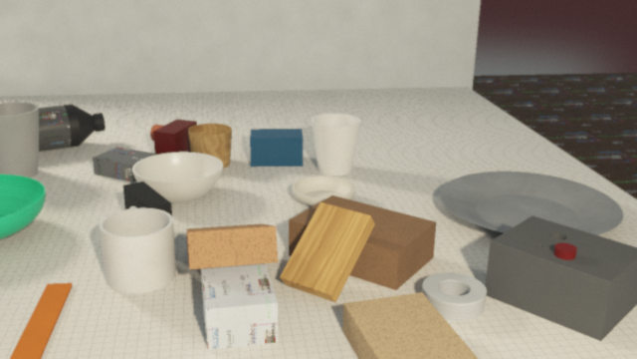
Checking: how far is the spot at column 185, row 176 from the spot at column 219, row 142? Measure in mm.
Approximately 80 mm.
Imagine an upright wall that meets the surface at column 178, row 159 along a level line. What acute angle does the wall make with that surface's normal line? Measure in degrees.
Approximately 71 degrees.
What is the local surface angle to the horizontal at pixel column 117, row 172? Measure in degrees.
Approximately 90 degrees.
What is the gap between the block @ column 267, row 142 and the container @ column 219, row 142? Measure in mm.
Approximately 27 mm.
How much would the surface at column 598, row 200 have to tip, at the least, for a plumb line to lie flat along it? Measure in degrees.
Approximately 69 degrees.
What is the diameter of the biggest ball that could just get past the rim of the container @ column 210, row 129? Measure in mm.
Approximately 62 mm.
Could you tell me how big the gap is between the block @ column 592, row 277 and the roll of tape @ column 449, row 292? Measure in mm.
Approximately 10 mm.
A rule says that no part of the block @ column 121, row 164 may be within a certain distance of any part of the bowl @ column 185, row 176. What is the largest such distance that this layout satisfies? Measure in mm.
Approximately 31 mm.
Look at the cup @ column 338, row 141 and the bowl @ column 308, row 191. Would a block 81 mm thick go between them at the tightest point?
No.
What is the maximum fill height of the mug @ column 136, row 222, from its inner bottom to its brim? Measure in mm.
Approximately 60 mm.
